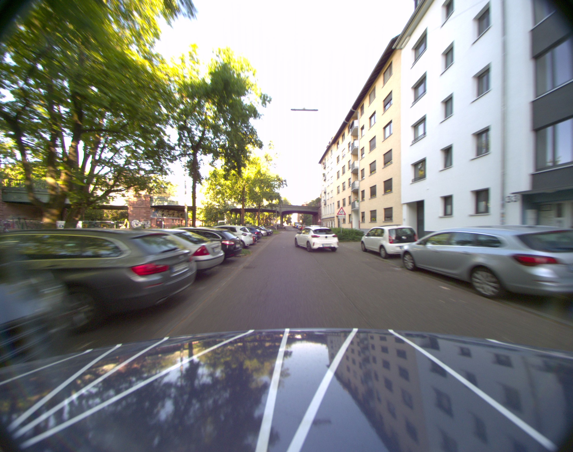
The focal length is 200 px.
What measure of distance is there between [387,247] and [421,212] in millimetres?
9996

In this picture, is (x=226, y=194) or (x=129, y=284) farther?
(x=226, y=194)

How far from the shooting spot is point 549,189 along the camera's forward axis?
25.1 feet

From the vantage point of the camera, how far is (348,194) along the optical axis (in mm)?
30897

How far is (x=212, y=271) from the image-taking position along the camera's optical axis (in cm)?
559

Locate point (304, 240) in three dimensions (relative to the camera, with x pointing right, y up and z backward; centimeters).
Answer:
(103, -73, -1208)

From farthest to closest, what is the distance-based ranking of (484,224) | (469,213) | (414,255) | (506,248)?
(469,213) > (484,224) > (414,255) > (506,248)

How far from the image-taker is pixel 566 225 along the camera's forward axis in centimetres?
751

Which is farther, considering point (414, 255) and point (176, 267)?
point (414, 255)

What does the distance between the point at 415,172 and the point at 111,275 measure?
18.4 meters

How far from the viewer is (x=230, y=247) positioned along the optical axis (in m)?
7.96

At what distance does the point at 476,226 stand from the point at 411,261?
675cm

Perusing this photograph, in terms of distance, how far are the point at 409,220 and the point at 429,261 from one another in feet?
40.2

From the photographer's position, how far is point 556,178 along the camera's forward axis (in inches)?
293

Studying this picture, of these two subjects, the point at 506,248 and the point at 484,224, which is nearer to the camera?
the point at 506,248

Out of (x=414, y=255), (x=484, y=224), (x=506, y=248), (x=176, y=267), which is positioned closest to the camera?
(x=176, y=267)

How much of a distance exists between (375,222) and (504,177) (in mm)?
13516

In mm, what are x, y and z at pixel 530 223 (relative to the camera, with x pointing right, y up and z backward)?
(9965, 184, -8256)

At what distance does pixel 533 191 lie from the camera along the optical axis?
321 inches

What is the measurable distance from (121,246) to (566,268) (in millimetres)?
7254

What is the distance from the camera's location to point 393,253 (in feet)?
28.7

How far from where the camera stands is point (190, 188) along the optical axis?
35.4 ft

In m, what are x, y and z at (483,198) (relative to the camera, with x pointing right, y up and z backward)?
(10.33, 1.60, -10.63)
